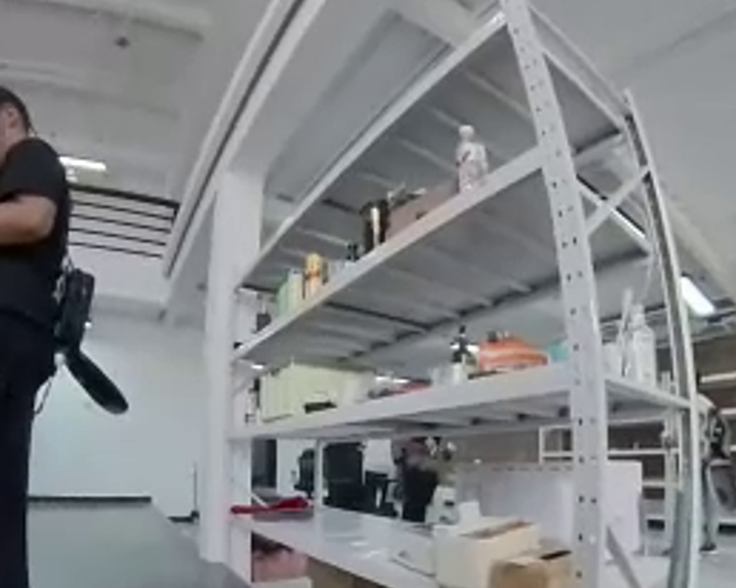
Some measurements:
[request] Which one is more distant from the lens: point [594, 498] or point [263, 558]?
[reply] Point [263, 558]
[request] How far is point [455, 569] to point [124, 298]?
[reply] 4.27 m
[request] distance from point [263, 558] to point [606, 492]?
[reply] 2.09 m
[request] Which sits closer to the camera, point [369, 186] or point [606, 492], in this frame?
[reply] Point [606, 492]
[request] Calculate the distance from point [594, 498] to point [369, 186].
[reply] 1.27 m
